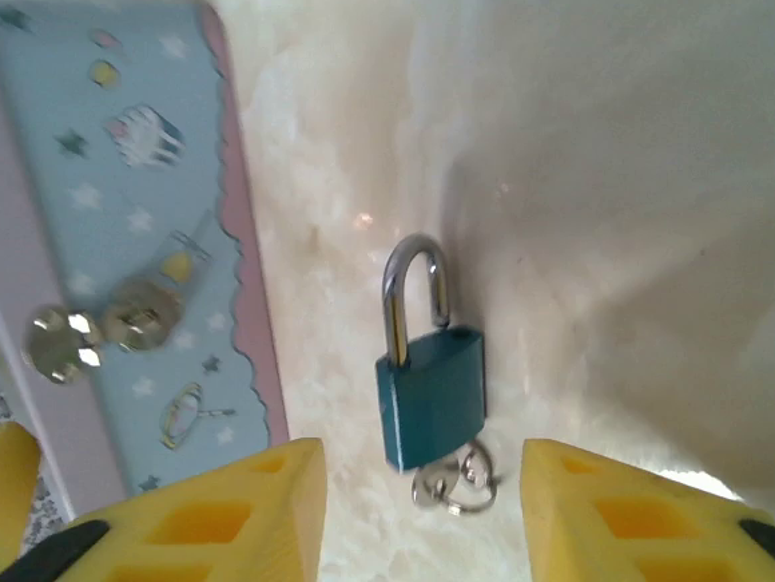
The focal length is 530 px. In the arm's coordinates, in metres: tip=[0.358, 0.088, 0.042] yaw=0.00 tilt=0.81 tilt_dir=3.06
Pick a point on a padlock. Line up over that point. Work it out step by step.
Padlock: at (433, 396)
Spot straight below the gripper: (525, 394)
Error right in the picture ≈ -0.011 m
Error up in the picture ≈ 0.003 m
Picture right, in the arm's axes = (cos(yaw), sin(yaw)) = (cos(0.00), sin(0.00)) = (1.000, 0.000)
Picture up, in the arm's axes = (-sin(yaw), cos(yaw)) = (0.000, 1.000)
Move = error right × picture right + error up × picture up = -0.011 × (1.000, 0.000) + 0.003 × (0.000, 1.000) = (-0.011, 0.003) m
Target = tip + move = (0.358, 0.088) + (-0.011, 0.003) = (0.347, 0.091) m
Distance to move = √((-0.011)² + 0.003²) = 0.011 m
Lined up to begin with (within 0.02 m)? 0.011 < 0.02, so yes
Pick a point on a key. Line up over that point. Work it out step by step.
Key: at (450, 480)
Spot straight below the gripper: (525, 394)
Error right in the picture ≈ -0.019 m
Error up in the picture ≈ -0.036 m
Picture right, in the arm's axes = (cos(yaw), sin(yaw)) = (cos(0.00), sin(0.00)) = (1.000, 0.000)
Picture up, in the arm's axes = (-sin(yaw), cos(yaw)) = (0.000, 1.000)
Move = error right × picture right + error up × picture up = -0.019 × (1.000, 0.000) + (-0.036) × (0.000, 1.000) = (-0.019, -0.036) m
Target = tip + move = (0.358, 0.088) + (-0.019, -0.036) = (0.339, 0.052) m
Distance to move = √((-0.019)² + (-0.036)²) = 0.041 m
Lined up to begin with (within 0.02 m)? 0.041 ≥ 0.02, so no
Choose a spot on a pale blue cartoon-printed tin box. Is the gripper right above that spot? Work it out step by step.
Pale blue cartoon-printed tin box: at (128, 248)
Spot straight below the gripper: (525, 394)
Error right in the picture ≈ -0.107 m
Error up in the picture ≈ 0.016 m
Picture right, in the arm's axes = (cos(yaw), sin(yaw)) = (cos(0.00), sin(0.00)) = (1.000, 0.000)
Picture up, in the arm's axes = (-sin(yaw), cos(yaw)) = (0.000, 1.000)
Move = error right × picture right + error up × picture up = -0.107 × (1.000, 0.000) + 0.016 × (0.000, 1.000) = (-0.107, 0.016) m
Target = tip + move = (0.358, 0.088) + (-0.107, 0.016) = (0.251, 0.104) m
Distance to move = √((-0.107)² + 0.016²) = 0.108 m
Lined up (within 0.02 m)? 0.108 ≥ 0.02, so no
